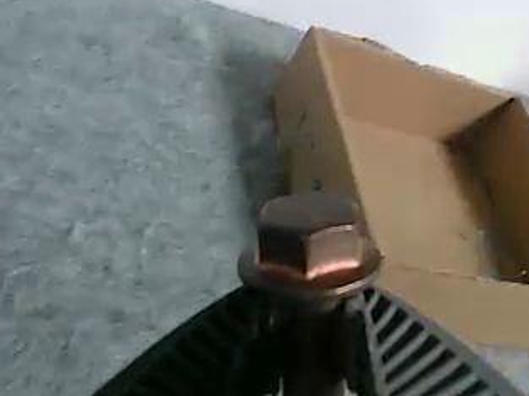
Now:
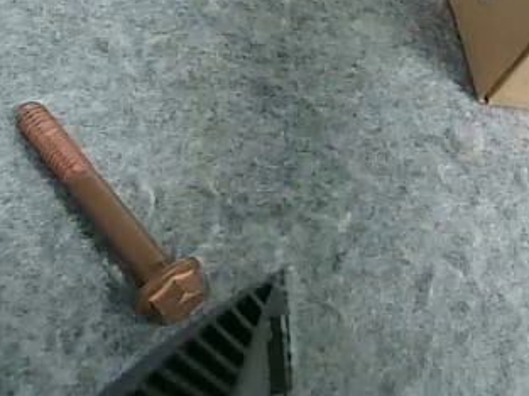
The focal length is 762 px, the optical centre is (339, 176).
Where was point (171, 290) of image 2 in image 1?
out of view
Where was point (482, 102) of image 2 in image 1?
hidden
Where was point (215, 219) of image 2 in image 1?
out of view
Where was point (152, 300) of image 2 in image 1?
out of view
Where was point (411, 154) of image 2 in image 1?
hidden
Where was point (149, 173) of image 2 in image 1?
out of view
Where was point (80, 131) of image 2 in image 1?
out of view
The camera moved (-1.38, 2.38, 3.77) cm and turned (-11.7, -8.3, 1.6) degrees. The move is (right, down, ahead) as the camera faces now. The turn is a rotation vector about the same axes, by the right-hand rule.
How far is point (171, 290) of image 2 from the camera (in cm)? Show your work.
Match in image 1: out of view, so can't triangulate
Depth by eye ≈ 19.5 cm
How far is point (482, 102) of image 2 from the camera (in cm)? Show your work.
Match in image 1: hidden, so can't triangulate
Depth by eye ≈ 29.9 cm
